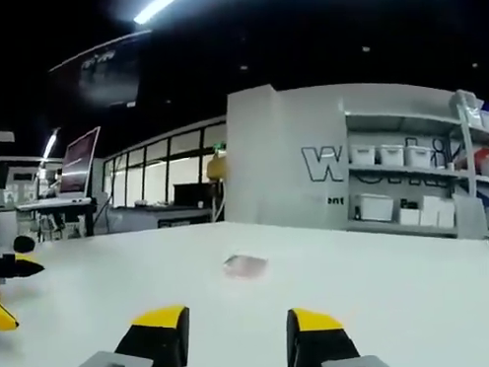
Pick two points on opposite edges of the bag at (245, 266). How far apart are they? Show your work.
Real size: about 7.7 cm
Edge pixels: (223, 266), (265, 266)
Size in pixels = 265 - 223 = 42 px
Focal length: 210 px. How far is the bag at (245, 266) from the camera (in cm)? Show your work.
Distance from the camera = focal length * real size / size in pixels = 210 * 7.7 / 42 = 38.5 cm
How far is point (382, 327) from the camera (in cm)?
16.1
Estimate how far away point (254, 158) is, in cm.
282.8
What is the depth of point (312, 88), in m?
2.437
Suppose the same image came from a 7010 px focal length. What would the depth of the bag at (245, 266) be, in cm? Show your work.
Distance from the camera = focal length * real size / size in pixels = 7010 * 7.7 / 42 = 1285.2 cm
